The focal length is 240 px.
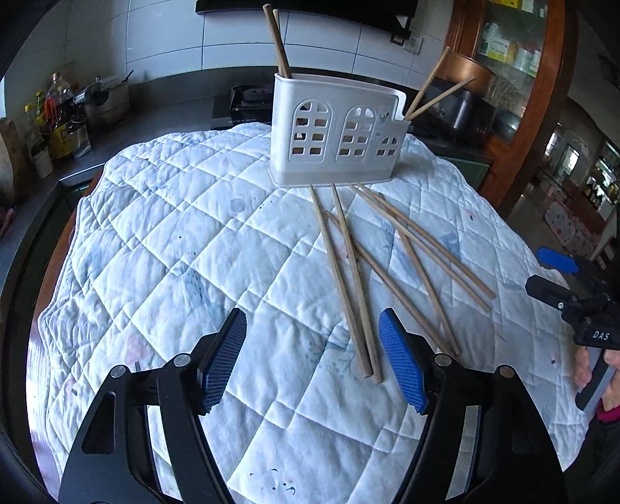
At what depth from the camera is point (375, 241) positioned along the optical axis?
0.854 feet

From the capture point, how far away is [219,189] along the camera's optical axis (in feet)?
0.942

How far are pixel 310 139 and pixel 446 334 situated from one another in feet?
0.845

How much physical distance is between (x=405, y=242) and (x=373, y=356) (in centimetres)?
14.6

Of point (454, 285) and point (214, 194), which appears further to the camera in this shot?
point (214, 194)

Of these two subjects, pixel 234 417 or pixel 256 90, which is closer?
pixel 234 417

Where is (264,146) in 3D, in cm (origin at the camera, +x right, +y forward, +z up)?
(-8.4, 38.1, 18.0)

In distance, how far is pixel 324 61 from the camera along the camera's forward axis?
79.6cm

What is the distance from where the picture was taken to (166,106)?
0.650 m

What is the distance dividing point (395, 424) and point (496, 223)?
0.399 metres

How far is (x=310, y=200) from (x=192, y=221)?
0.479 feet

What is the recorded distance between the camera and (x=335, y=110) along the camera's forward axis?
240 millimetres

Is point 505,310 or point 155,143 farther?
point 155,143

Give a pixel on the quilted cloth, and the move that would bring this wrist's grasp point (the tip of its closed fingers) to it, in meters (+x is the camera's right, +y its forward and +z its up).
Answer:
(174, 240), offset (-0.144, 0.090, 0.045)

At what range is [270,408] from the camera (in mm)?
136

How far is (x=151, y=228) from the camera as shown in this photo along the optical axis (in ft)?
0.750

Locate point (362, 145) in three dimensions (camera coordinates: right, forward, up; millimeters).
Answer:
(66, 290, 139)

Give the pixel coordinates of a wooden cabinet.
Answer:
(515,97)

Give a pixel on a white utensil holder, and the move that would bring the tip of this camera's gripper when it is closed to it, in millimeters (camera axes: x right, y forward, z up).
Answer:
(335,134), offset (28, 136, 176)

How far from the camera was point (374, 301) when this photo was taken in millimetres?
207
